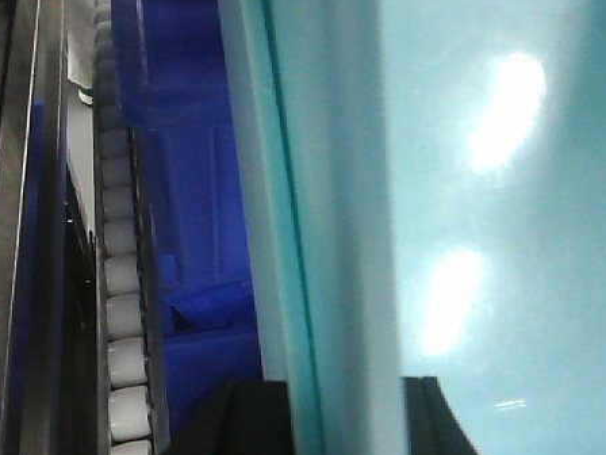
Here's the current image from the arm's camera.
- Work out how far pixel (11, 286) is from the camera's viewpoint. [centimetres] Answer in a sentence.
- The camera sees pixel (11, 286) at a depth of 43.5 centimetres.
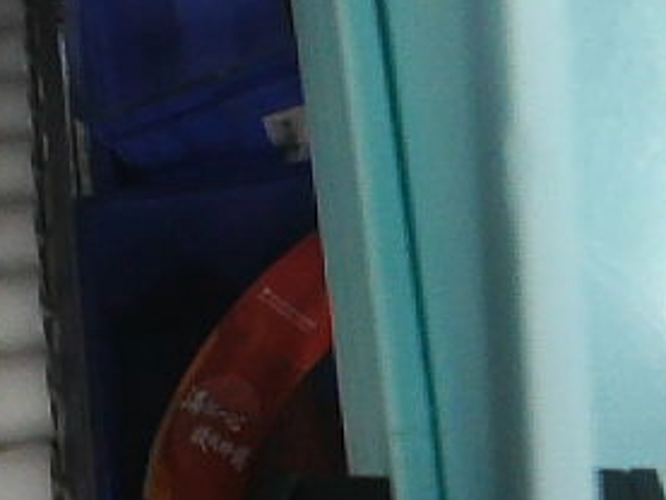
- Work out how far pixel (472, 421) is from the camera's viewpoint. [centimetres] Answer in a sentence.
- The camera sees pixel (472, 421) at a depth of 8.7 centimetres.
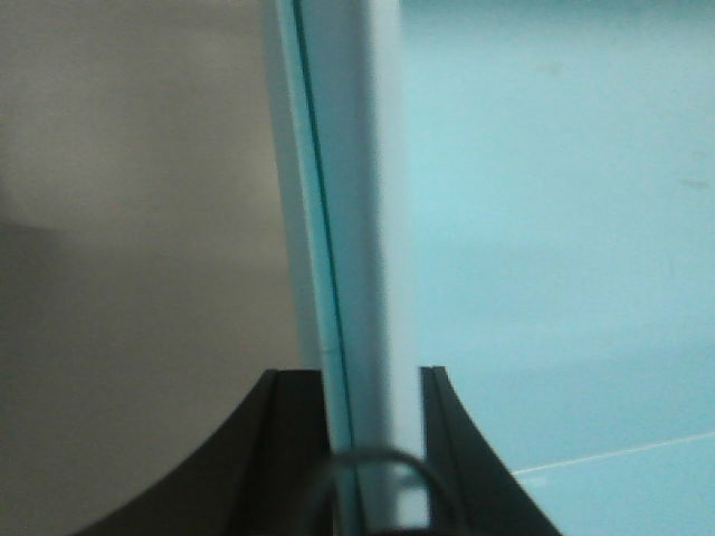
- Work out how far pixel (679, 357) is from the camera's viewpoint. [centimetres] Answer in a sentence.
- The camera sees pixel (679, 357) at a depth of 21.7 centimetres.
